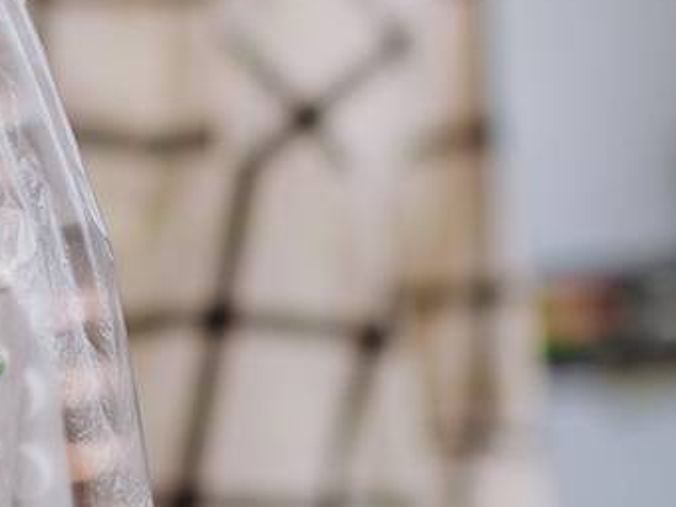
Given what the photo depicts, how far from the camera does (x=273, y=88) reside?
3.05 ft

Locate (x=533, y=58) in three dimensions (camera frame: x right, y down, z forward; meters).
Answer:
(0.30, -0.30, 2.57)

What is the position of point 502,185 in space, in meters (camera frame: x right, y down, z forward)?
(0.10, -0.04, 1.01)

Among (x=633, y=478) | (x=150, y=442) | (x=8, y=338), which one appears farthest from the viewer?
(x=633, y=478)

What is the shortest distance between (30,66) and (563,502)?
5.50 feet

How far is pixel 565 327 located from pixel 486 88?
3.49 ft

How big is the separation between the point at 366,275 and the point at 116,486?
0.60 meters

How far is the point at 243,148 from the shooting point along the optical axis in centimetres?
92

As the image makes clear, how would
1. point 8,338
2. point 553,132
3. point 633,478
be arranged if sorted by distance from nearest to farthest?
1. point 8,338
2. point 633,478
3. point 553,132

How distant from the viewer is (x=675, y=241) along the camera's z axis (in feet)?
8.87

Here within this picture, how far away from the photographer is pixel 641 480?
80.3 inches

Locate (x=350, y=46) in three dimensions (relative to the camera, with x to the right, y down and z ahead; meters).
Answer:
(0.01, -0.12, 0.97)

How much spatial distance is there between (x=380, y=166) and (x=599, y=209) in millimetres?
1699

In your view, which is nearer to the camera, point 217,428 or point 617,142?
point 217,428

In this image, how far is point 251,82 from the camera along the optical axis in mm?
923

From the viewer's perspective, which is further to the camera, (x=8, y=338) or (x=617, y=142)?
(x=617, y=142)

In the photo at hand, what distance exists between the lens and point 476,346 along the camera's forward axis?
3.32 ft

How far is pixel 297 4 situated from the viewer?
954 mm

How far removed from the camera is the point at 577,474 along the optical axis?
6.53 feet

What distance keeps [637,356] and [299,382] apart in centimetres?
115

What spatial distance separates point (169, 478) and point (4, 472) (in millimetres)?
550

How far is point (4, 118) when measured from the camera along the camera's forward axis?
0.38m

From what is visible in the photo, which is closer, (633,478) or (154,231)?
(154,231)
